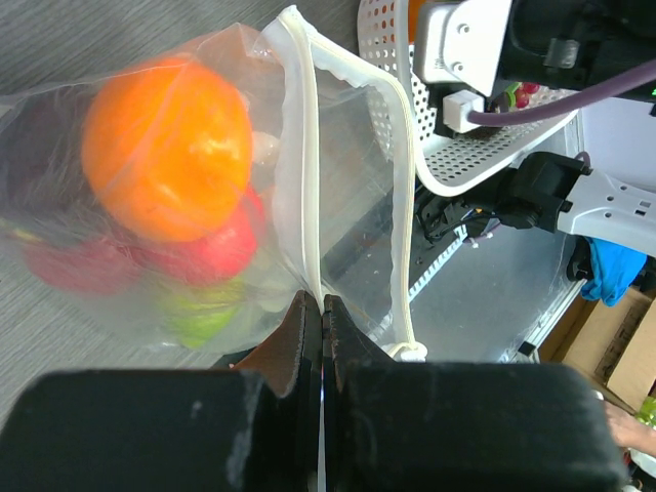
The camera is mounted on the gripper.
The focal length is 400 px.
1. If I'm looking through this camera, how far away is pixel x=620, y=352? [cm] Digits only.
117.0
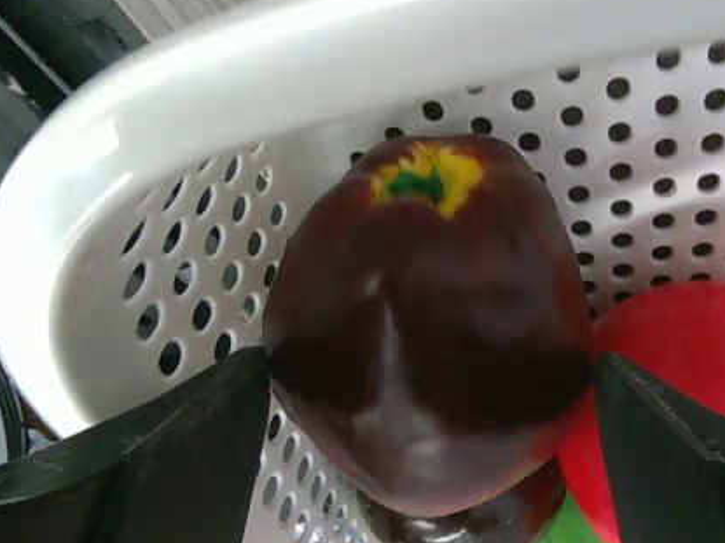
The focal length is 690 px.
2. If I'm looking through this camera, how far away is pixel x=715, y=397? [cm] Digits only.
13.6
